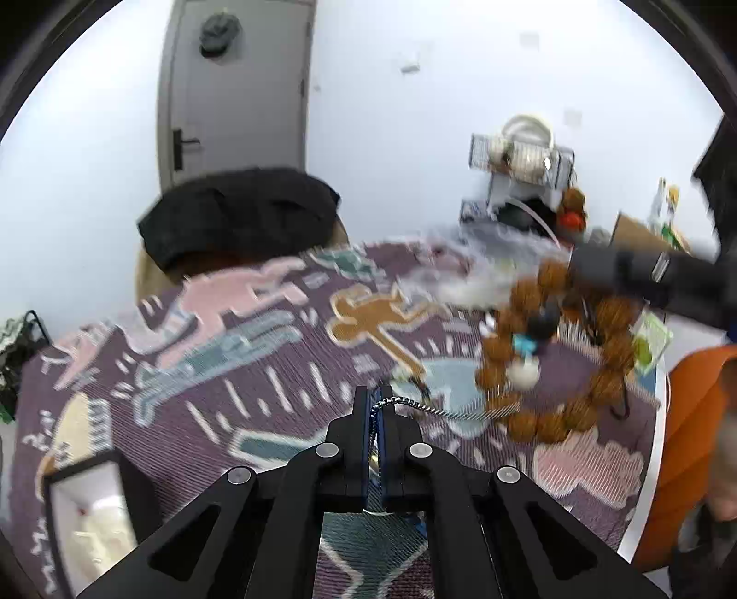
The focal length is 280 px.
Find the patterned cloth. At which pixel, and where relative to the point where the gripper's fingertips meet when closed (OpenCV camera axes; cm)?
(258, 349), offset (-13.0, -0.1, 18.0)

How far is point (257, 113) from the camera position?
1.178m

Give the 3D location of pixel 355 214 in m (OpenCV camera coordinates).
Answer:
(-0.076, -0.526, 1.345)

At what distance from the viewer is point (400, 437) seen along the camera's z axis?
0.299 ft

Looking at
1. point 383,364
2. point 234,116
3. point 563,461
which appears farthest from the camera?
point 234,116

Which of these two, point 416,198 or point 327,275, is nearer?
point 327,275

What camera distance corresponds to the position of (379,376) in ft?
0.961

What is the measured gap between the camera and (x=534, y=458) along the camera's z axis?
208 millimetres

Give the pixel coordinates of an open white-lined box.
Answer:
(87,507)

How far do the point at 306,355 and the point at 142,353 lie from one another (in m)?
0.229

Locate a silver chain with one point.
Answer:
(423,407)

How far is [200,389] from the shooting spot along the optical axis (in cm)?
25.3

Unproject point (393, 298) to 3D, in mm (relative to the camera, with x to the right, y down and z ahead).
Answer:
(33, -33, 420)

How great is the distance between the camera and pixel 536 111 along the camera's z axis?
21.21 inches

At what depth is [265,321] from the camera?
35.6 cm

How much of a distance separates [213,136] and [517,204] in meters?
1.478

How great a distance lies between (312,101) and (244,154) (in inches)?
20.02

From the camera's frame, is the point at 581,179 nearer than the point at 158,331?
No

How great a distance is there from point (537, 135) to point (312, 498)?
900 millimetres

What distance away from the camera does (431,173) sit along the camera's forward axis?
36.27 inches
